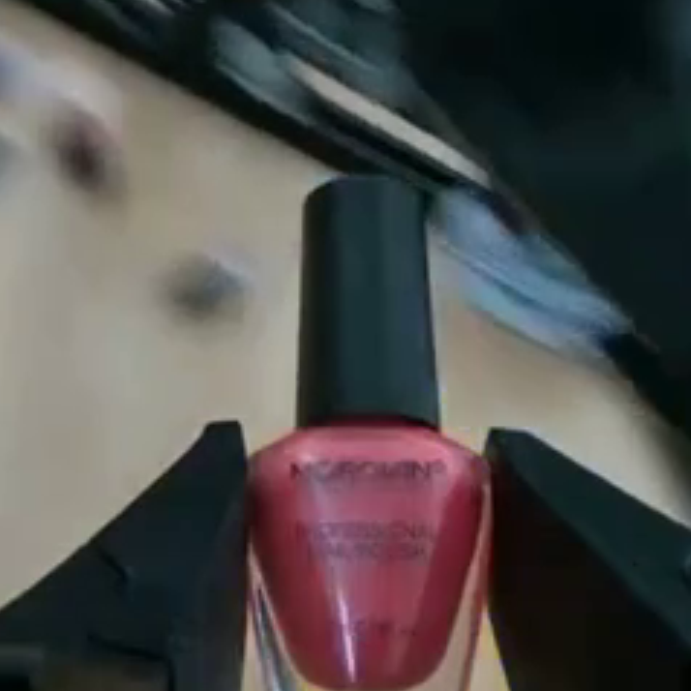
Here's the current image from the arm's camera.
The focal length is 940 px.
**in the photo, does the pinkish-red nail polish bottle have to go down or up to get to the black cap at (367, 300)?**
up

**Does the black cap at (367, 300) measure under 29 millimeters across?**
yes

